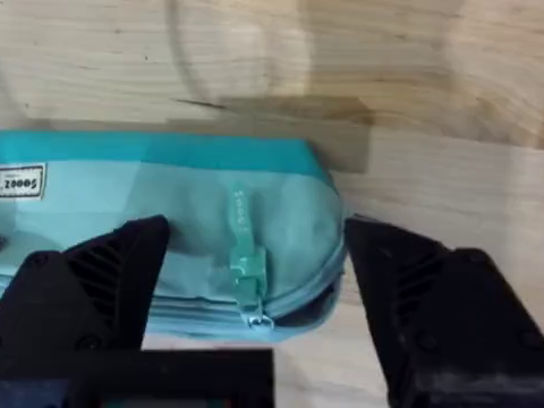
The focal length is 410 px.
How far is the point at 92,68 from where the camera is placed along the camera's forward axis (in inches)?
9.15

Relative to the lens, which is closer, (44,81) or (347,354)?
(44,81)

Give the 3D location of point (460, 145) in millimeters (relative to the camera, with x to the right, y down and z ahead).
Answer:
(103, -32, 231)

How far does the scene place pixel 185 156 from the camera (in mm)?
227

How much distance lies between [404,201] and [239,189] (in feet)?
0.339

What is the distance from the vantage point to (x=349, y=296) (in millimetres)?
299

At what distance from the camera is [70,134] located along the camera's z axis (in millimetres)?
240

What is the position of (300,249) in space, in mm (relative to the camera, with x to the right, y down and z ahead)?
(14, 22, 204)

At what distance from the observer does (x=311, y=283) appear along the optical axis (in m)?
0.194

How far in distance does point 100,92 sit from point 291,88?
0.113 meters

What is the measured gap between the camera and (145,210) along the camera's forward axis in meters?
0.218

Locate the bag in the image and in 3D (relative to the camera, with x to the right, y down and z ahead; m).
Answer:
[193, 204], at (-0.041, 0.000, 0.212)

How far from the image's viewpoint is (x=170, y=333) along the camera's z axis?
0.217m

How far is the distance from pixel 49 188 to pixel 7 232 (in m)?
0.032

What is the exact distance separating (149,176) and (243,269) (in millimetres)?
75

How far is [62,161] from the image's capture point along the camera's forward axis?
8.99 inches

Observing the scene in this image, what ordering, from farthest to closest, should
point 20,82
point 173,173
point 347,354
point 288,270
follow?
point 347,354
point 20,82
point 173,173
point 288,270

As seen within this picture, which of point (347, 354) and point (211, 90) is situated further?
point (347, 354)
